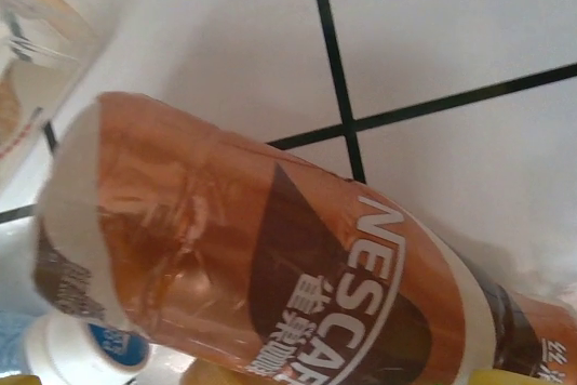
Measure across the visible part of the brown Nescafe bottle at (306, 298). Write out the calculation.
Physical size ~ 5.0 cm
Edge pixels: (280, 378), (347, 179)
Apparent size = sqrt((347 - 280)**2 + (378 - 179)**2) = 210 px
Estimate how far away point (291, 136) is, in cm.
13.8
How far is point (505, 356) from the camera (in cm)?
10.8
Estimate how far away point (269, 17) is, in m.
0.131
